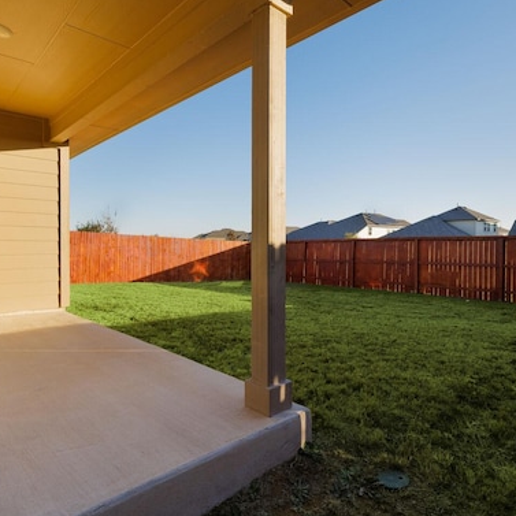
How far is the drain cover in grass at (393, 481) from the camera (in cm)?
143.8
